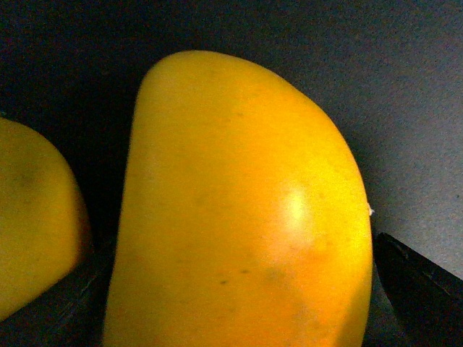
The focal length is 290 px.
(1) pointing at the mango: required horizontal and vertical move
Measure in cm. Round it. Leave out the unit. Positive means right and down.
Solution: [-1, -3]
